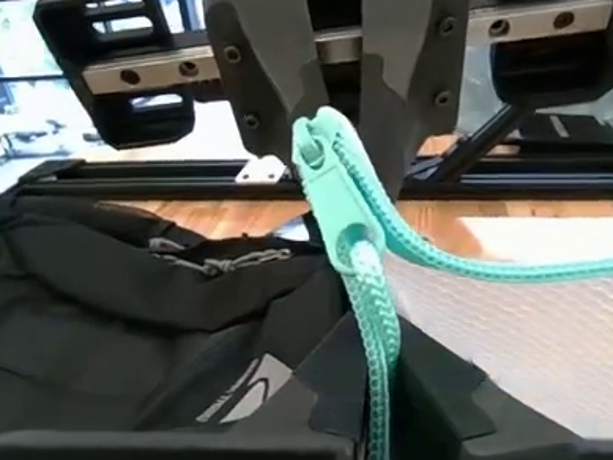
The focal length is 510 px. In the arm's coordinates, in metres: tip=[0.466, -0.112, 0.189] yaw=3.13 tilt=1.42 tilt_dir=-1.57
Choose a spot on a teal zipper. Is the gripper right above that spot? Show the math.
Teal zipper: at (360, 304)
Going straight down, the gripper lands at: (373, 340)
Gap right in the picture ≈ -0.002 m
Gap up in the picture ≈ -0.015 m (measured parallel to the ground, though from here the point appears above the landing spot)
Picture right, in the arm's axes = (cos(yaw), sin(yaw)) = (cos(3.13), sin(3.13)) = (-1.000, 0.012)
Picture up, in the arm's axes = (-sin(yaw), cos(yaw)) = (-0.012, -1.000)
Move = gap right × picture right + gap up × picture up = -0.002 × (-1.000, 0.012) + (-0.015) × (-0.012, -1.000) = (0.002, 0.015) m
New position = tip + move = (0.466, -0.112) + (0.002, 0.015) = (0.468, -0.097) m
Distance to move = √(0.002² + 0.015²) = 0.015 m
Lined up (within 0.02 m)? 0.015 < 0.02, so yes
